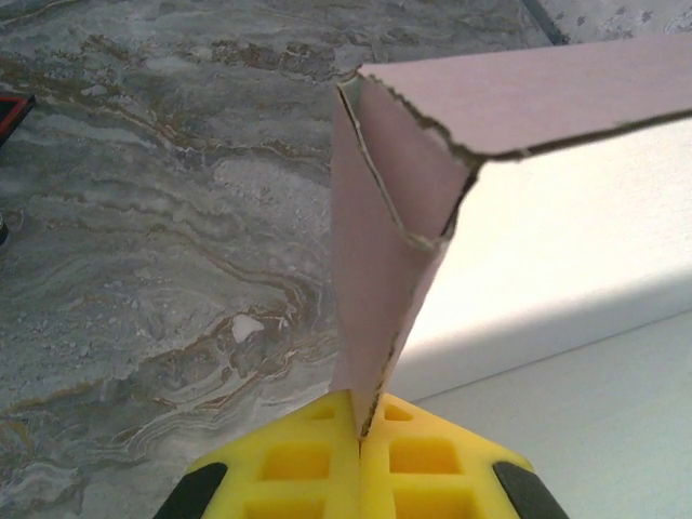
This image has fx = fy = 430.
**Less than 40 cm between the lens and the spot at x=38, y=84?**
yes

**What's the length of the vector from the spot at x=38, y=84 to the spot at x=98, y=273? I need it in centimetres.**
14.3 cm

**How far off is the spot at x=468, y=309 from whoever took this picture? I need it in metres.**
0.125 m

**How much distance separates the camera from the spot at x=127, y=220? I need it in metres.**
0.286 m

